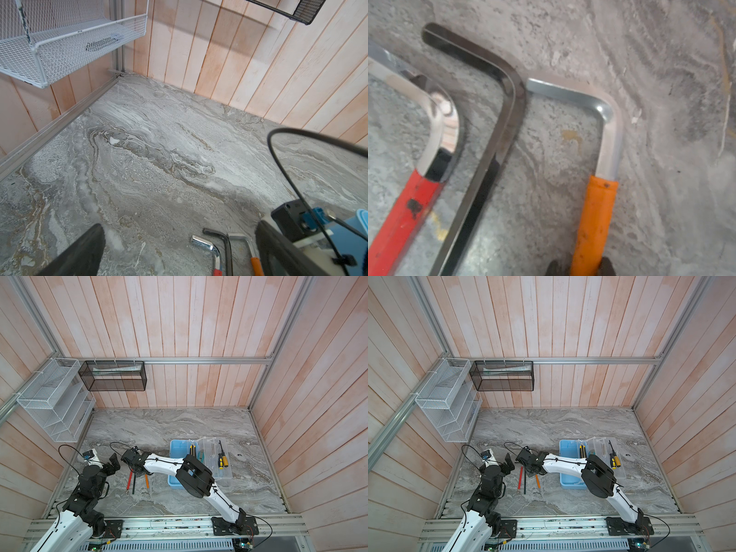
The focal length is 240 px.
<question>how far forward along the approach axis is the dark hex key seen at (471, 194) relative to the finger tips
Report lengths in cm. Return JSON.</question>
<answer>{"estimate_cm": 1.4}</answer>
<question>I'm trying to aim at the orange-sleeved hex key seen at (593, 223) — tell me the sideways and up/down shift. Report lengths in cm. Return JSON. Positive means right and down.</question>
<answer>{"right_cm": 0.8, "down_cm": -2.1}</answer>
<question>For this frame, decide whether the end effector is aligned with the dark hex key seen at (471, 194) to within 2 centimetres. Return JSON.</question>
<answer>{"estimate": false}</answer>
<question>In this wrist-cam shot, is the red-sleeved hex key seen at (390, 242) on the left or the right side of the fingers? Return JSON.</question>
<answer>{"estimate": "left"}</answer>
